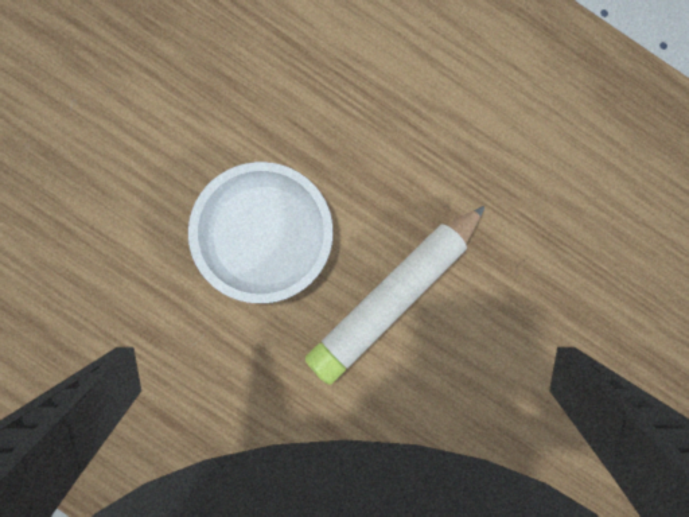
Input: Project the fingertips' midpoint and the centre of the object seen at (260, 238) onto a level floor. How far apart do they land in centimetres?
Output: 6
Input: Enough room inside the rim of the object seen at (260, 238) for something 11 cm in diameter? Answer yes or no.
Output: no
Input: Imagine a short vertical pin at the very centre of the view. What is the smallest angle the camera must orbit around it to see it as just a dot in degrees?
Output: 7
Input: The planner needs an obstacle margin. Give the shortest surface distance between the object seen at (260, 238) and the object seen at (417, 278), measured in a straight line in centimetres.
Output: 2
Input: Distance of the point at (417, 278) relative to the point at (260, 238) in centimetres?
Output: 7
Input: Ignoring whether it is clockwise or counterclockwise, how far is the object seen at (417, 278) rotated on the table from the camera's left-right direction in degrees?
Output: 44
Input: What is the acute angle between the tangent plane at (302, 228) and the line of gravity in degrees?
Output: 90
